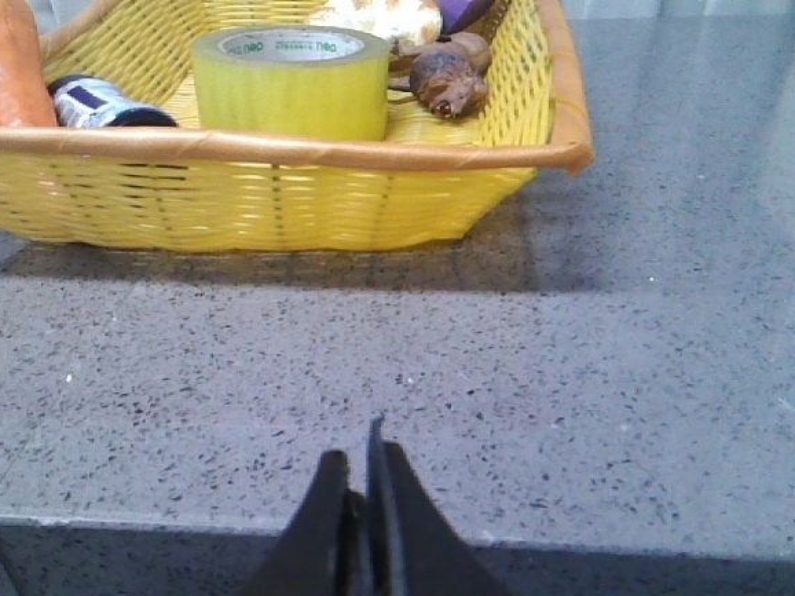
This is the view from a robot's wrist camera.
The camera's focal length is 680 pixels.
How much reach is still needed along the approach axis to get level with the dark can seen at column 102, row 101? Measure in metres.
Roughly 0.225 m.

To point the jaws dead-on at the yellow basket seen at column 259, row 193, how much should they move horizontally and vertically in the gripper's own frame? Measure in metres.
Shift 0.038 m left and 0.025 m up.

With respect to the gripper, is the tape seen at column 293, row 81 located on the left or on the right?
Easy: left.

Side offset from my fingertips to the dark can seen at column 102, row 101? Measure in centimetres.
11.7 cm left, more or less.

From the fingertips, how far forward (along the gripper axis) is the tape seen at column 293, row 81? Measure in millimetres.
Around 263 mm forward.

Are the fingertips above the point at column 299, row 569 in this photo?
Yes.

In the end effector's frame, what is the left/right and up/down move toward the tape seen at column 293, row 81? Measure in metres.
Move 0.034 m left and 0.060 m up.

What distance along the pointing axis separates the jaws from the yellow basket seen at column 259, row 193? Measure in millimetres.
The yellow basket seen at column 259, row 193 is 153 mm ahead.

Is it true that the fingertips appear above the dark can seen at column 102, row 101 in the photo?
No.

